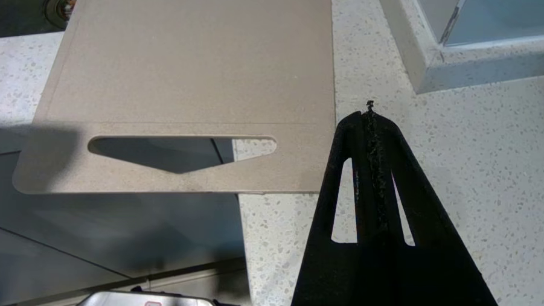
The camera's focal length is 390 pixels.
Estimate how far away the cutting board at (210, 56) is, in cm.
36.2
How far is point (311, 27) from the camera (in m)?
0.39
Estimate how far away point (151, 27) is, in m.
0.38
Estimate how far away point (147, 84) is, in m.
0.35
